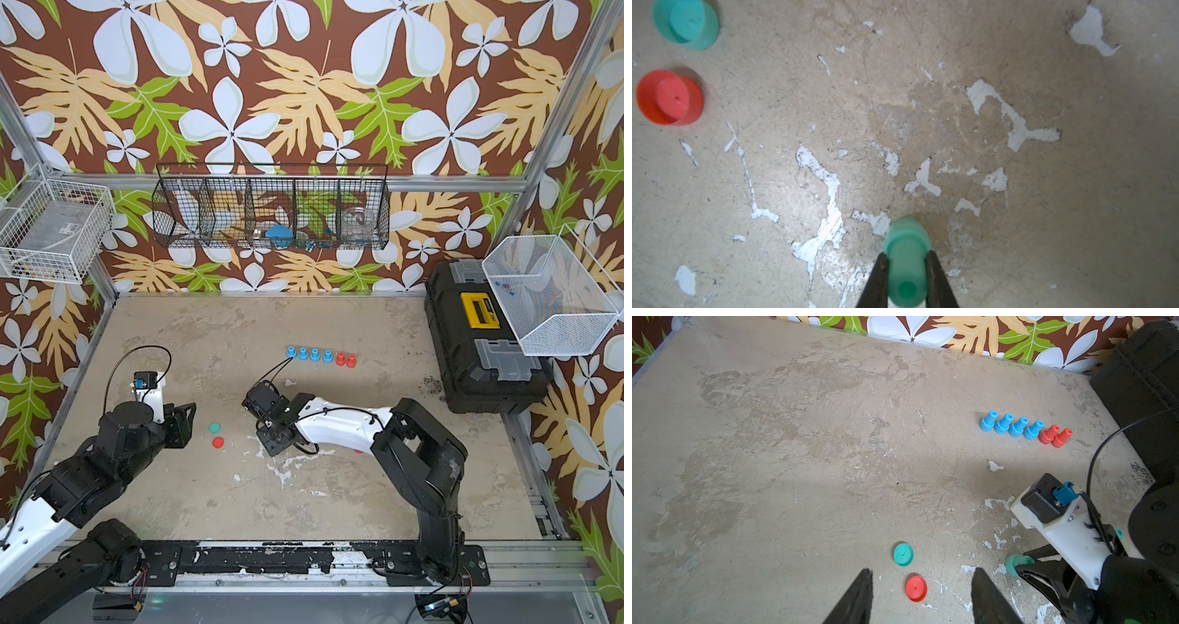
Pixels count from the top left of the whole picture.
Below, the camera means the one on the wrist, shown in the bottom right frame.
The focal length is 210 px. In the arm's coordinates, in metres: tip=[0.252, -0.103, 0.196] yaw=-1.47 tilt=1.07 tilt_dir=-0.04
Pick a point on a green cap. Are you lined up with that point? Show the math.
Green cap: pixel (903, 554)
Going straight down, the gripper lands at: (886, 598)
Offset right in the picture ≈ 0.018 m
Offset up in the picture ≈ 0.046 m
Picture right, in the arm's axes = (cos(yaw), sin(yaw)) = (cos(-1.47), sin(-1.47)) = (0.101, -0.995)
Picture up, in the arm's axes = (-sin(yaw), cos(yaw)) = (0.995, 0.101)
Move = offset right · picture right + offset up · picture up = 0.018 · (0.101, -0.995) + 0.046 · (0.995, 0.101) = (0.048, -0.013) m
Target = tip + move = (0.252, -0.103) + (0.048, -0.013) = (0.300, -0.116) m
Distance to move = √(0.048² + (-0.013)²) = 0.050 m
Lined up (within 0.02 m)? 0.050 ≥ 0.02, so no
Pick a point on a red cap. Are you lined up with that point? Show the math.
Red cap: pixel (917, 587)
Going straight down, the gripper lands at: (886, 598)
Offset right in the picture ≈ 0.036 m
Offset up in the picture ≈ 0.010 m
Picture right, in the arm's axes = (cos(yaw), sin(yaw)) = (cos(-1.47), sin(-1.47)) = (0.101, -0.995)
Picture up, in the arm's axes = (-sin(yaw), cos(yaw)) = (0.995, 0.101)
Move = offset right · picture right + offset up · picture up = 0.036 · (0.101, -0.995) + 0.010 · (0.995, 0.101) = (0.014, -0.035) m
Target = tip + move = (0.252, -0.103) + (0.014, -0.035) = (0.266, -0.138) m
Distance to move = √(0.014² + (-0.035)²) = 0.038 m
Lined up (within 0.02 m)? 0.038 ≥ 0.02, so no
